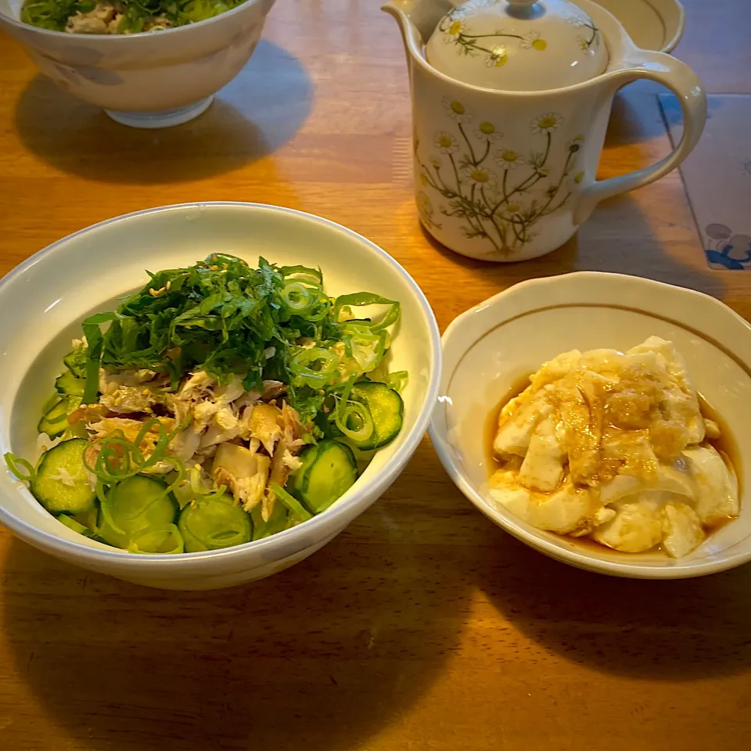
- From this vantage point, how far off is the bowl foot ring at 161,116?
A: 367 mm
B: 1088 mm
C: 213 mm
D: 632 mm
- D: 632 mm
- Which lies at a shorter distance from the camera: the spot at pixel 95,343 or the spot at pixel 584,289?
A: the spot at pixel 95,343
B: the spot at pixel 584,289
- A: the spot at pixel 95,343
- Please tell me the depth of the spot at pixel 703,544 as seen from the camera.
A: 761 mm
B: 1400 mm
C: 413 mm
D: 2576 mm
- C: 413 mm
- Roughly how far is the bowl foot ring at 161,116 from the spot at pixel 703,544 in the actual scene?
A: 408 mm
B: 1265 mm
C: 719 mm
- A: 408 mm
